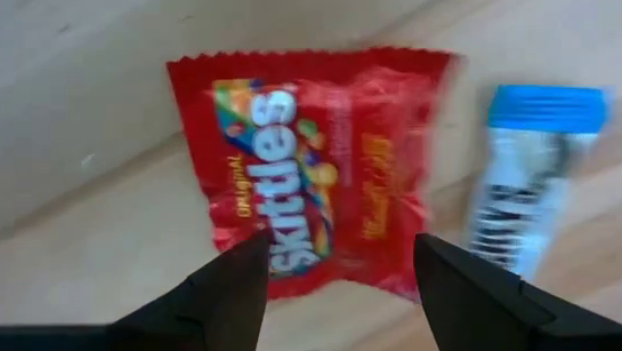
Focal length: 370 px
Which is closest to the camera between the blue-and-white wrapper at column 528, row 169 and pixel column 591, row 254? The blue-and-white wrapper at column 528, row 169, it seems.
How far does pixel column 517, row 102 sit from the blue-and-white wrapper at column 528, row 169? Close to 0.021m.
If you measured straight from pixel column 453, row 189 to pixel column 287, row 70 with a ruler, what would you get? Somewhere around 0.068m.
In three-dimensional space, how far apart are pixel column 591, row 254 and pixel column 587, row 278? My estimate is 0.013m.
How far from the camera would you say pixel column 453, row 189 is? Its depth is about 0.122m.
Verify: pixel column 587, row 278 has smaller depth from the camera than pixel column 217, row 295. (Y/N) N
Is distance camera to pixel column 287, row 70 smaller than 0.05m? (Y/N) N
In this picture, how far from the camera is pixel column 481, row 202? That's 0.119m.
